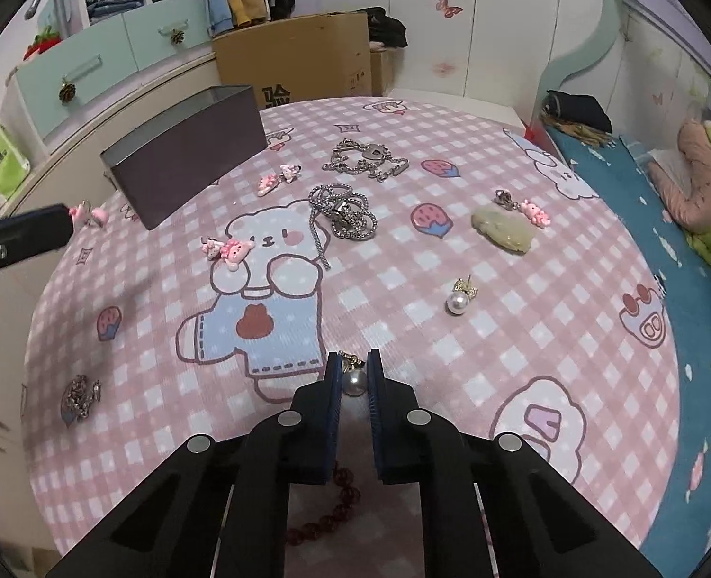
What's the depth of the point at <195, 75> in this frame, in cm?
65.0 cm

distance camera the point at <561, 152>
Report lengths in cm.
85.0 cm

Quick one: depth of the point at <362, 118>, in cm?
28.1 cm

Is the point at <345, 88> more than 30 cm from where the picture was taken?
yes

